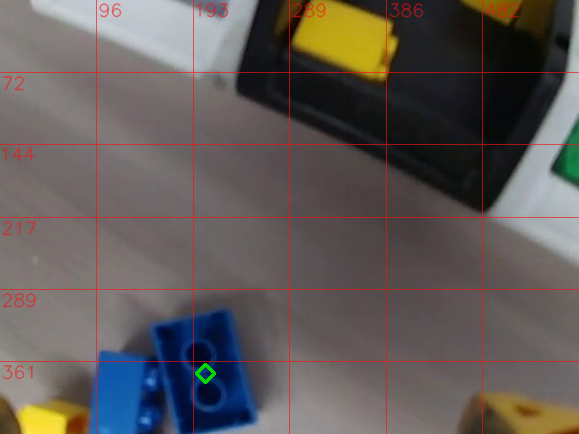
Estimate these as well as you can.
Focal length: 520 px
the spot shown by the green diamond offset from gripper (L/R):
0.02 m left
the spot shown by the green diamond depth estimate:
0.19 m
